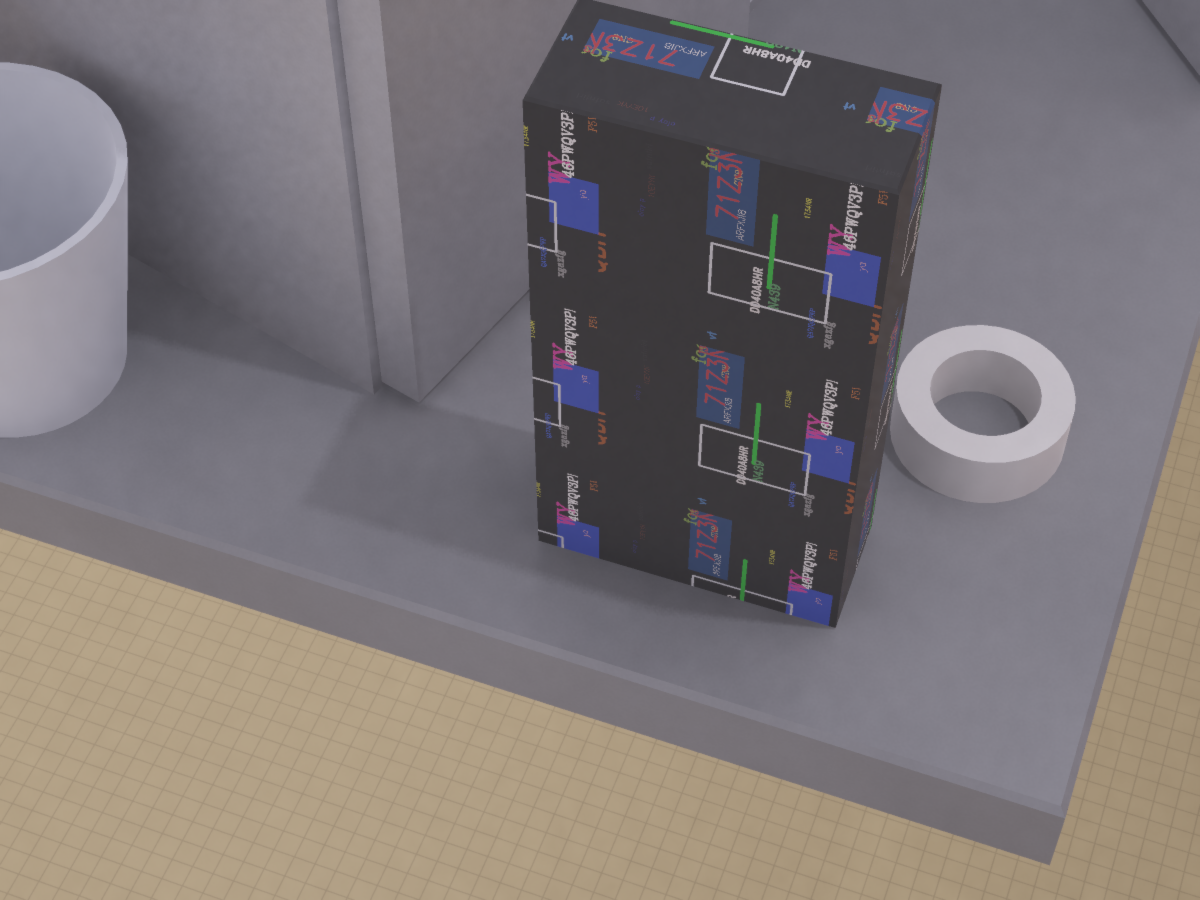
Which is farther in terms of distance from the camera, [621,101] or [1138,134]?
[1138,134]

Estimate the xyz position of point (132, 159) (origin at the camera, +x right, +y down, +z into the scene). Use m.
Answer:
(-0.138, -0.086, 0.674)

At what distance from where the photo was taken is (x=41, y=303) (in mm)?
619

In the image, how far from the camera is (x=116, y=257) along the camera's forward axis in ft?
2.098

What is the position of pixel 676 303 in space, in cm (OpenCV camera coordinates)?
(1.8, -3.5, 54.9)

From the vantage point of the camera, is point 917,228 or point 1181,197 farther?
point 1181,197

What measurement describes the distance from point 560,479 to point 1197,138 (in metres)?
0.266

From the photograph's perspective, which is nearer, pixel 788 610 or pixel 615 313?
pixel 615 313

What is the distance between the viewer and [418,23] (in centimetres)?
57.4

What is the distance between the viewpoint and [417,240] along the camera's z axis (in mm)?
628

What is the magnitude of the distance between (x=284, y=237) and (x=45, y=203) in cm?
8.3

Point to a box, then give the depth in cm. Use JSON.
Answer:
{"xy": [717, 300], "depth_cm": 54.3}

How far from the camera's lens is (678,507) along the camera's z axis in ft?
2.008

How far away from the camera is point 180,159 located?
2.154 ft

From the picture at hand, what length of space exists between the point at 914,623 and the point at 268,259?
0.699ft

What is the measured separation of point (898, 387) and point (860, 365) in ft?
0.389

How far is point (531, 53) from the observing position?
2.076 ft

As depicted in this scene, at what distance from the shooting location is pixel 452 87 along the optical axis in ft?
1.983
